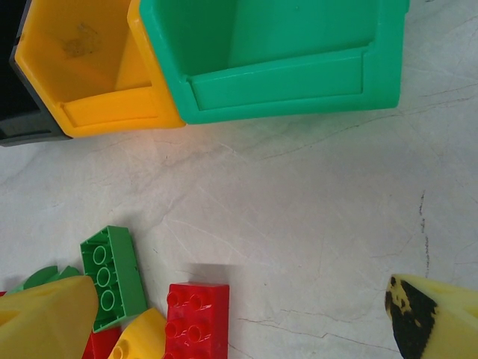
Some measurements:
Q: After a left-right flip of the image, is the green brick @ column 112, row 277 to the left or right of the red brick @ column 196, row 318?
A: right
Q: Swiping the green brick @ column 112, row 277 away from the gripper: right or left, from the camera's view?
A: left
